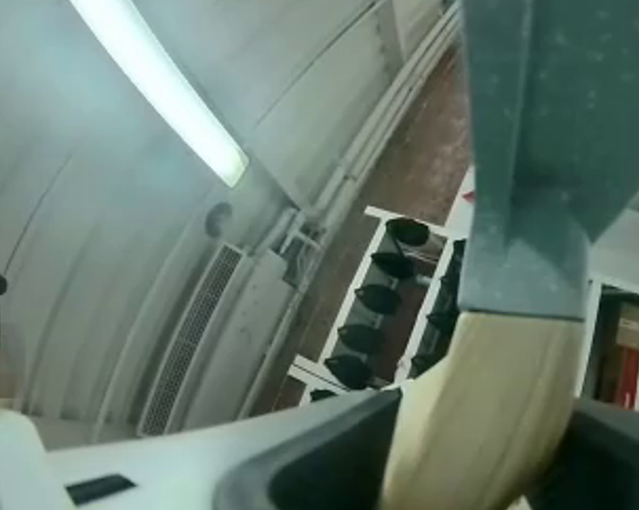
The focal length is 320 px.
range to the spot at <302, 293> (meters) = 2.62
range the spot at <344, 116> to the spot at <623, 260> (meters) = 2.51
depth at the spot at <353, 169> (meters) = 2.65
lens-to-spot at <344, 116> distance (meters) = 2.79
the spot at <237, 114> depth (meters) = 2.01
the spot at <300, 344> → the spot at <237, 114> length (meters) = 1.67
estimated depth of the spot at <300, 344> (meters) = 2.56
distance camera to the spot at <623, 260> (meters) = 1.22
